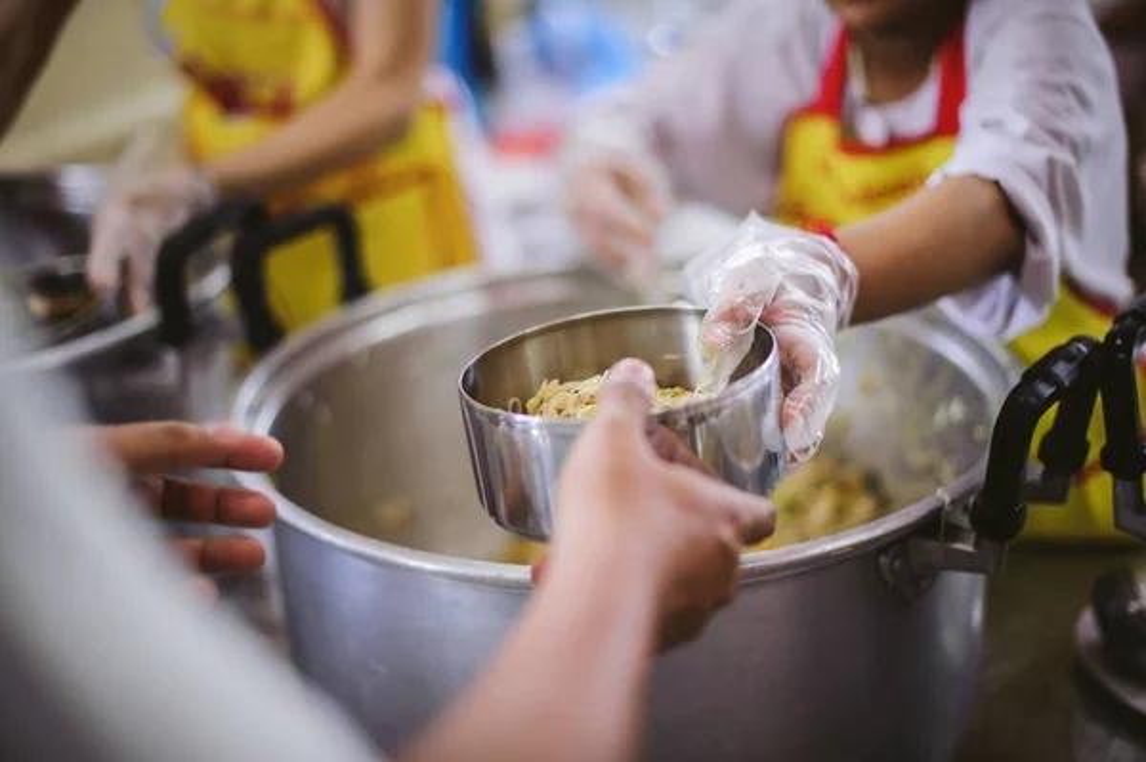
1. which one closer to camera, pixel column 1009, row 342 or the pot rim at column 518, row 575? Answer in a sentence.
Between the pot rim at column 518, row 575 and pixel column 1009, row 342, the nearer to the camera turns out to be the pot rim at column 518, row 575.
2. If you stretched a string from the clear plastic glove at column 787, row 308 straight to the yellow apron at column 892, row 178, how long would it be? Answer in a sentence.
As the crow flies, the clear plastic glove at column 787, row 308 to the yellow apron at column 892, row 178 is 27.1 cm.
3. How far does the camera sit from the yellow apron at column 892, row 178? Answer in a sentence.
The photo places the yellow apron at column 892, row 178 at a depth of 111.5 cm.
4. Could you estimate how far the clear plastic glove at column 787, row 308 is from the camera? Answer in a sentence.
The distance between the lens and the clear plastic glove at column 787, row 308 is 88.7 cm.
